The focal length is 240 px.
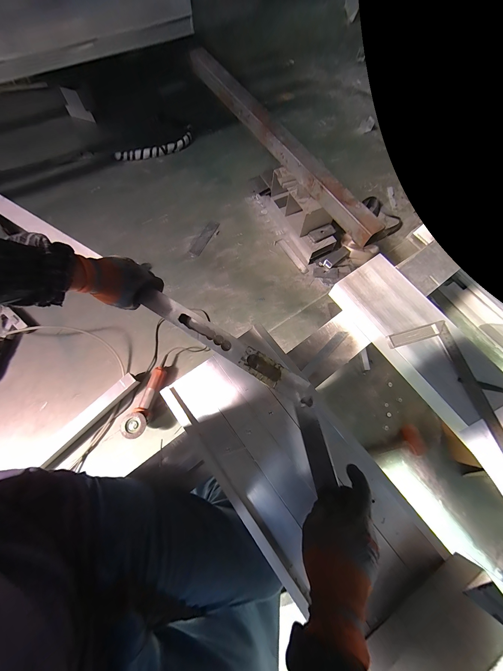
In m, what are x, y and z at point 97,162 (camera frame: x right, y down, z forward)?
(-0.928, -1.042, 1.453)

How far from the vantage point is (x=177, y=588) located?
0.35 m

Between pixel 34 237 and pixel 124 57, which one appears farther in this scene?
pixel 124 57

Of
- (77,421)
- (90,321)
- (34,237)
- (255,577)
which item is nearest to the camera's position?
(34,237)

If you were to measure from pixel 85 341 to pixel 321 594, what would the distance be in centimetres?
120.9

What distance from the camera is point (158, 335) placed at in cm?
111.0

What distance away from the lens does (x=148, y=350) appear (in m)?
1.09

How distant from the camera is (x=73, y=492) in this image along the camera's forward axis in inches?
13.22

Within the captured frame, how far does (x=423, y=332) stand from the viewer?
0.52 metres

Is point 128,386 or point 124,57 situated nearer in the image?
point 128,386

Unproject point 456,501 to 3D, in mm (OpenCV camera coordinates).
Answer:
(830, 672, 974)

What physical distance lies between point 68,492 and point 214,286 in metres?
0.98

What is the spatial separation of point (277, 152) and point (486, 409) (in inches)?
46.77

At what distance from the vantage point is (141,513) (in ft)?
1.18

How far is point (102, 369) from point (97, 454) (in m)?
0.35

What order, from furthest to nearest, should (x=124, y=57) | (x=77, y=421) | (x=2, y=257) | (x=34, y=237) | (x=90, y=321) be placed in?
(x=124, y=57), (x=90, y=321), (x=77, y=421), (x=34, y=237), (x=2, y=257)

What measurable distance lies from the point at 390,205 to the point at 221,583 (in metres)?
1.78

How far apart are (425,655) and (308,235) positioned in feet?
4.21

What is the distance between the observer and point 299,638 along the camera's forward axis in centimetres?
24.9

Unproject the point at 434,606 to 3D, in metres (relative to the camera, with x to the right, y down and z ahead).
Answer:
(0.260, 0.384, 0.343)

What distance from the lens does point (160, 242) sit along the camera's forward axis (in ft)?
4.13

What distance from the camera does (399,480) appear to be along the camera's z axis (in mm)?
942

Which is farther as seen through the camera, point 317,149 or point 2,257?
point 317,149
